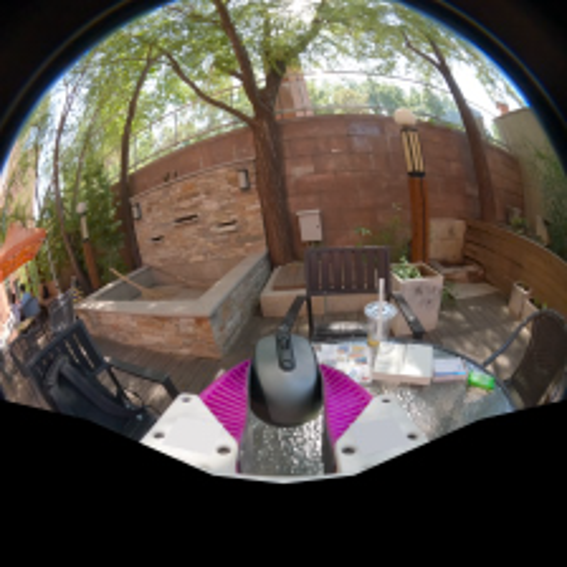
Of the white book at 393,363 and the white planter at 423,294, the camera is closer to the white book.
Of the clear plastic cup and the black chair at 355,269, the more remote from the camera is the black chair.
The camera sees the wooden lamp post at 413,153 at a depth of 1571 millimeters.
